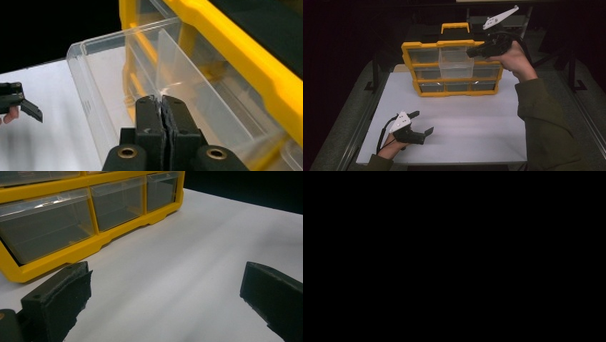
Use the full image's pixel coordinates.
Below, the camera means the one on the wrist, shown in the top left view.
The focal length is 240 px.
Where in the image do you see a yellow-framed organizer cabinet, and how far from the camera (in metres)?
(253,69), 0.141 metres

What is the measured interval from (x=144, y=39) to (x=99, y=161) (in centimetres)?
29.8

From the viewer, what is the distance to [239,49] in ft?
0.482

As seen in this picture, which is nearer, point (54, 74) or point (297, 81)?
point (297, 81)

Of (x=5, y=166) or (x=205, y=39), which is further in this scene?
(x=5, y=166)

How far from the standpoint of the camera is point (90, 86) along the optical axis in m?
0.151

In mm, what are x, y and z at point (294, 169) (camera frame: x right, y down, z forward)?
(74, 44, 126)

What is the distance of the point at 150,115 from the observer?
91mm

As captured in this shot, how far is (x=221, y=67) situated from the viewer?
265mm

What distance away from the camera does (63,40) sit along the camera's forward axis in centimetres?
94.0

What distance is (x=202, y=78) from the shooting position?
15.7 cm

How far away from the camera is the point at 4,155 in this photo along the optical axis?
1.354ft

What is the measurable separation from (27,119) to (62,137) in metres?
0.090

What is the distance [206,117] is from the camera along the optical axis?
17.2 cm

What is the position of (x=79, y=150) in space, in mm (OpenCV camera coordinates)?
(-135, 123, 431)

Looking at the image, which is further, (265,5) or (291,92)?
(265,5)

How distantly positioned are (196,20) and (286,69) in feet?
0.236
